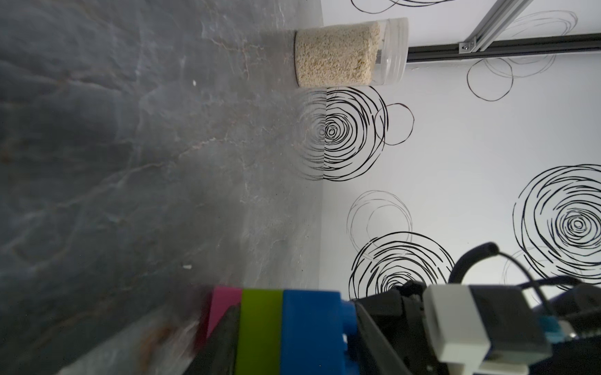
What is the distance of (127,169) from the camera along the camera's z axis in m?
0.066

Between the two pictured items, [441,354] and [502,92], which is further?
[502,92]

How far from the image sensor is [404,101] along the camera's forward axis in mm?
711

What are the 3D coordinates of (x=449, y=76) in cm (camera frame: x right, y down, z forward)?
(43.7, -30.8, 69.3)

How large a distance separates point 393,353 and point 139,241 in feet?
0.271

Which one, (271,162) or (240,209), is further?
(271,162)

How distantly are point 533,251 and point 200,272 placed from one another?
86.0 cm

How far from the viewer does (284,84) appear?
0.759ft

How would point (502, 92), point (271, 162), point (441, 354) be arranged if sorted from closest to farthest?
point (441, 354) < point (271, 162) < point (502, 92)

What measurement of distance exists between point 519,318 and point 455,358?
0.122 feet

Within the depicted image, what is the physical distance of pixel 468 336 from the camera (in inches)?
4.76

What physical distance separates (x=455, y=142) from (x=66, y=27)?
81.1cm

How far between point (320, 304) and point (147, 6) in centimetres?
10.4

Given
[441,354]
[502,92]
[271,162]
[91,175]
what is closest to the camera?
[91,175]

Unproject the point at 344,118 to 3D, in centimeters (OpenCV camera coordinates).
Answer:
(13.7, -20.7, 74.0)

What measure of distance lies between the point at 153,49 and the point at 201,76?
2.6 centimetres

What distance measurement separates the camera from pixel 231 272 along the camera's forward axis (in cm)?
13.5

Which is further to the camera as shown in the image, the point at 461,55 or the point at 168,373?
the point at 461,55

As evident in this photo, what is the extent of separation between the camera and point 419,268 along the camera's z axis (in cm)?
68.5

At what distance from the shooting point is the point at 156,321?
80mm

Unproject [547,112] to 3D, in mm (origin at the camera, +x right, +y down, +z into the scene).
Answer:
(661, -189, 643)

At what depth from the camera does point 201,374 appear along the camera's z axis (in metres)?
0.060

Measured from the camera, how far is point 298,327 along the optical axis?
72 millimetres
